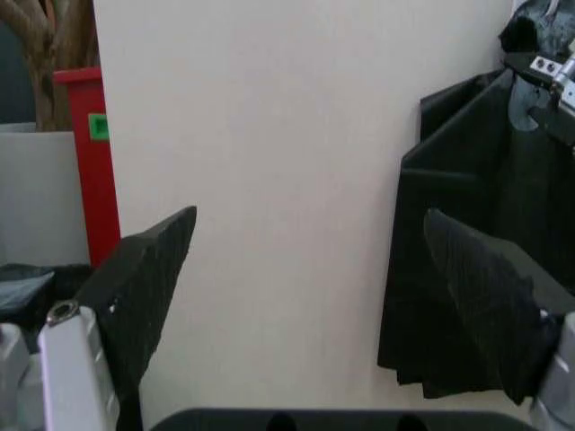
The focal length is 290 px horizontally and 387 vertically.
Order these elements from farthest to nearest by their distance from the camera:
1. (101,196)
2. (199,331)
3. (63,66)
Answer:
(63,66)
(101,196)
(199,331)

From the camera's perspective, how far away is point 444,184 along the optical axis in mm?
389

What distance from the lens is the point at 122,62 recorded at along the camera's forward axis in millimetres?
414

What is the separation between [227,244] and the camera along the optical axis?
1.512ft

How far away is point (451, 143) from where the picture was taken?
0.381 m

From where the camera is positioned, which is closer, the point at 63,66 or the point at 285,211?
the point at 285,211

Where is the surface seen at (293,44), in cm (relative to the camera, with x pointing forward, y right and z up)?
(39.9, 0.8, 18.0)

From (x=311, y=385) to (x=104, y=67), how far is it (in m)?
0.502

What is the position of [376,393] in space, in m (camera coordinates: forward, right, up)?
(0.504, 0.156, -0.228)

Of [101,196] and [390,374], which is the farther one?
[101,196]

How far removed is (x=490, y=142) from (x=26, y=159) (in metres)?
0.868

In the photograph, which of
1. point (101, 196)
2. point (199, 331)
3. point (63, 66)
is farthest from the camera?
point (63, 66)

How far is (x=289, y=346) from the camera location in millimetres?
495

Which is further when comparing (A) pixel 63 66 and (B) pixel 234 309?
(A) pixel 63 66

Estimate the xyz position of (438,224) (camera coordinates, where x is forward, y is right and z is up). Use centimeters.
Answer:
(11.5, 6.0, -0.2)

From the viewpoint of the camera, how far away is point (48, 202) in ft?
2.112

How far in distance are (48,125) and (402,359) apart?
3.034 ft

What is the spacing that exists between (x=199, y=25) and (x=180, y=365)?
1.359 ft

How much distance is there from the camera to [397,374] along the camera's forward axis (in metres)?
0.453

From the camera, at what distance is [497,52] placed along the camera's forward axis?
1.271ft

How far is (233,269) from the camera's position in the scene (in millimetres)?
468

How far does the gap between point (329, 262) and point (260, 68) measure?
240 millimetres

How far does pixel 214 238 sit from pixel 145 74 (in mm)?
206
